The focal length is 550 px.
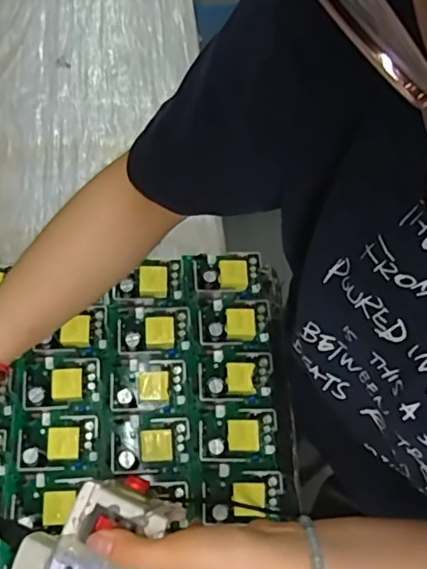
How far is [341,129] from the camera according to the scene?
1.007 feet

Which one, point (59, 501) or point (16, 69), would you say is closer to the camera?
point (59, 501)

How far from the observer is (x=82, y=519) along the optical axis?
349 millimetres

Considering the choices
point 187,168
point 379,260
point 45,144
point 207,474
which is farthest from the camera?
point 45,144

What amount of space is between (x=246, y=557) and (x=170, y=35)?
0.839 metres

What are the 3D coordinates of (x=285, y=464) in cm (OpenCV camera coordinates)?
(7.0, 17.6, 53.2)

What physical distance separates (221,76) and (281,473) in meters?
0.365

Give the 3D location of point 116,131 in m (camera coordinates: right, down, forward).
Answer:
(-0.148, -0.229, 0.832)

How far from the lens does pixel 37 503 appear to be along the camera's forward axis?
486 millimetres

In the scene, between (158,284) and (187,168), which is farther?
(158,284)

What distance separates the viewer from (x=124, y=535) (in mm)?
330

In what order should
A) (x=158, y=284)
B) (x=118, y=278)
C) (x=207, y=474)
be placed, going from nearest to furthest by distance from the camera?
(x=118, y=278)
(x=207, y=474)
(x=158, y=284)

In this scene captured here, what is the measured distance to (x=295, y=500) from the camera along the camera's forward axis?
0.514m

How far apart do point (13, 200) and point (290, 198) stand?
20.89 inches

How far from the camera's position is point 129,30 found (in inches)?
36.73

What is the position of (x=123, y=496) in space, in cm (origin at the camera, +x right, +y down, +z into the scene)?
(-6.1, 14.5, 36.2)

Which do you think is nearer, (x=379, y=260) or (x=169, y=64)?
(x=379, y=260)

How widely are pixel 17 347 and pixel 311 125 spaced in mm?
265

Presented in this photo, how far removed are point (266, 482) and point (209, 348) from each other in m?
0.143

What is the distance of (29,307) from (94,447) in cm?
17.7

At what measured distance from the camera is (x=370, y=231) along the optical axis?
1.050 feet

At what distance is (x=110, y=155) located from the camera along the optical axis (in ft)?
2.672

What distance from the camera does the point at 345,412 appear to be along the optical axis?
412mm
